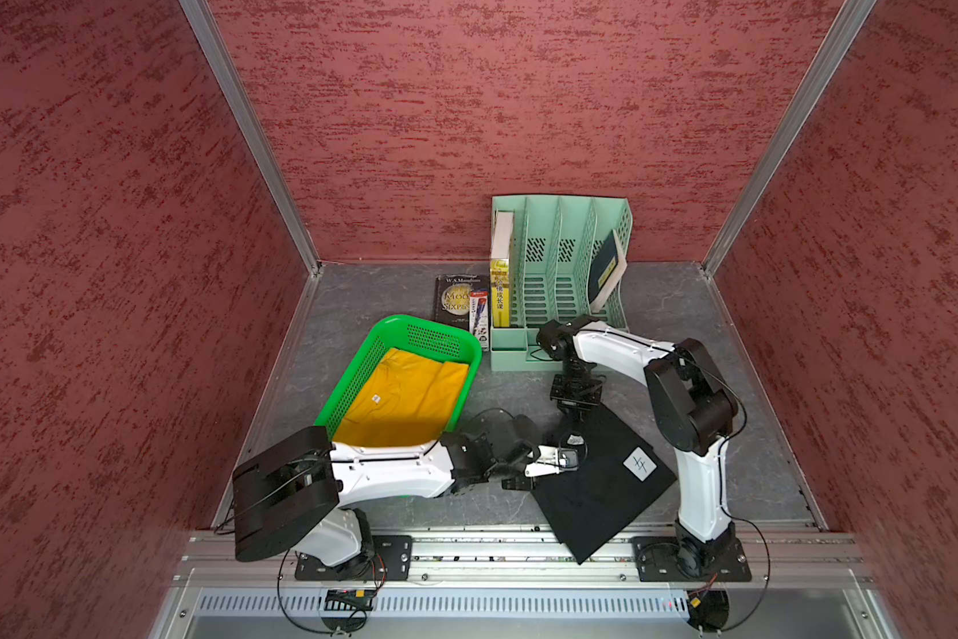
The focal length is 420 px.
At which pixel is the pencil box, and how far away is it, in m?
(479, 301), 1.093 m
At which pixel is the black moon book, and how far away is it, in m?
(452, 290), 1.140 m
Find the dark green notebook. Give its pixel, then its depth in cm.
(608, 264), 102.7 cm
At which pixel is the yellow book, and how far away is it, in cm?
(500, 257), 86.4 cm
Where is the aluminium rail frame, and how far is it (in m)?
(505, 588), 0.745 m
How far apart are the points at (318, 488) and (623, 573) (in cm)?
59.5
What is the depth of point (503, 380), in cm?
99.0
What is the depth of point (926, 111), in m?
0.65
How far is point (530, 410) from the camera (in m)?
0.94
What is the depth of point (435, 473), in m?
0.55
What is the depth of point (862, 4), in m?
0.75
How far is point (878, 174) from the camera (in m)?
0.73
